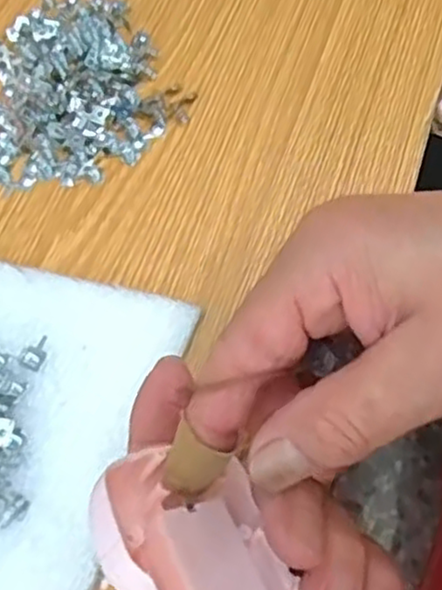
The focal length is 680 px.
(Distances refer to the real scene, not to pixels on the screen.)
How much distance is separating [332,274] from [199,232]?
0.142 metres

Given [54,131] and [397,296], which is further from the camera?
[54,131]

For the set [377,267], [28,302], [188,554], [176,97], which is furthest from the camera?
[176,97]

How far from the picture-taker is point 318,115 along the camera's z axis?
336mm

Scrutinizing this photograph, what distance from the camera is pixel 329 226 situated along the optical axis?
19.6 centimetres

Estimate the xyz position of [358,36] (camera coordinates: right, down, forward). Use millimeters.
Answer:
(75, -142, 351)

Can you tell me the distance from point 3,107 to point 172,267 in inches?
4.95

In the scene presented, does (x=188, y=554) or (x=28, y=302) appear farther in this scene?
(x=28, y=302)

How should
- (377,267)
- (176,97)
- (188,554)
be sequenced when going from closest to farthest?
(377,267) < (188,554) < (176,97)

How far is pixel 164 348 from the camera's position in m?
0.298

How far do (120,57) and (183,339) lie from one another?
0.159 m

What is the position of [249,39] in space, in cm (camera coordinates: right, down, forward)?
(1.5, -14.1, 36.0)

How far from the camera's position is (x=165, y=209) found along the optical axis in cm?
33.0

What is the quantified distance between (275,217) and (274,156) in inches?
1.31

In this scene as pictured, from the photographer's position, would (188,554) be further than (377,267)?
Yes

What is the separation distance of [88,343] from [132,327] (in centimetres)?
1.9

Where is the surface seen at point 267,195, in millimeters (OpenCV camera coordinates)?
(23, -49, 325)

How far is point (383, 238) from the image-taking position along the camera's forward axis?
0.188 meters

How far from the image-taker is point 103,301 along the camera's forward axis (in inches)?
12.15

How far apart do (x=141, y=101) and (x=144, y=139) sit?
22 mm

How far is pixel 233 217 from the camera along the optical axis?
0.323 m

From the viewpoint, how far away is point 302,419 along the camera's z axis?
0.642ft

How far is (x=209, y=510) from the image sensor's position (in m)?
0.219
